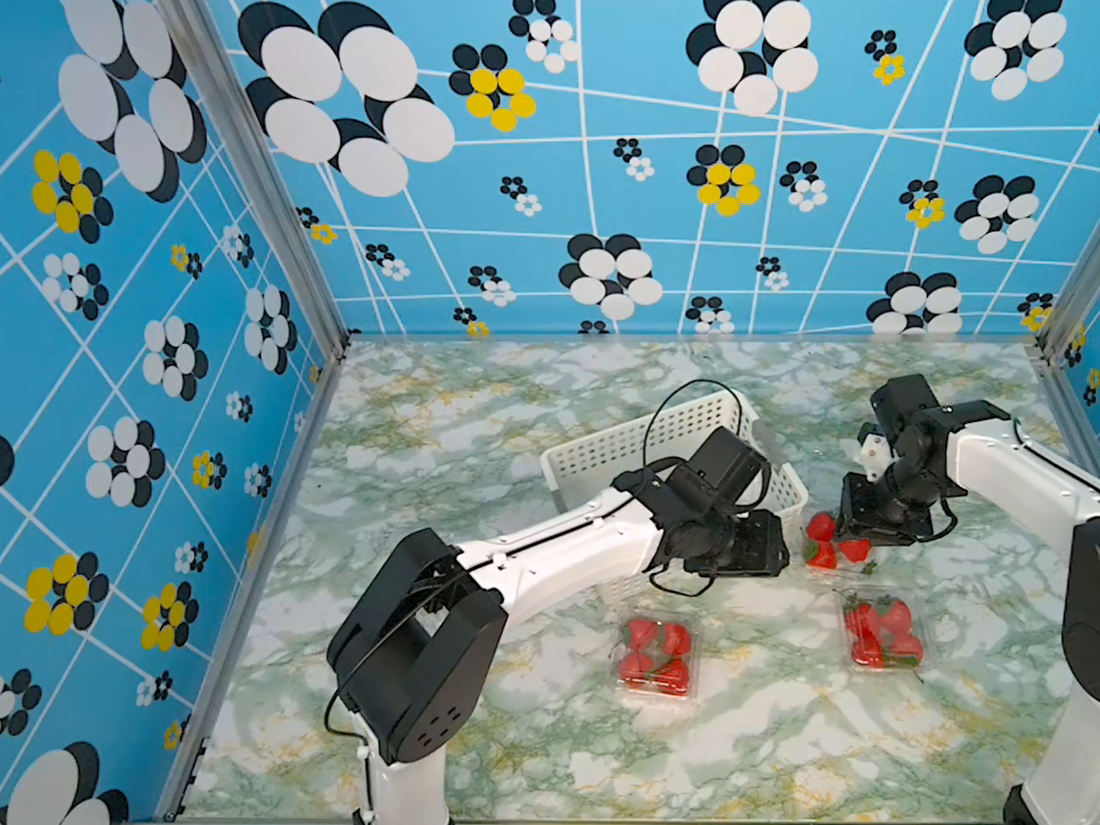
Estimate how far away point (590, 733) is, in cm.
84.5
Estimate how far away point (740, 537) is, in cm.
77.0
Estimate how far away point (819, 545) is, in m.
0.951
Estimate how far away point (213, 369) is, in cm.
94.7
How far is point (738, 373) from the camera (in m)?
1.184
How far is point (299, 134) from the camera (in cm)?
98.4
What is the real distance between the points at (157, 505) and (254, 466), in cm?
20.8
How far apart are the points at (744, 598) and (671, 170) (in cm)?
58.3
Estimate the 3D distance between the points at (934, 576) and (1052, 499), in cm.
42.2
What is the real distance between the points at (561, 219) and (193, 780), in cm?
82.5
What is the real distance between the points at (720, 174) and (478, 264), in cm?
39.8
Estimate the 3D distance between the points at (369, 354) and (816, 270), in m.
0.727
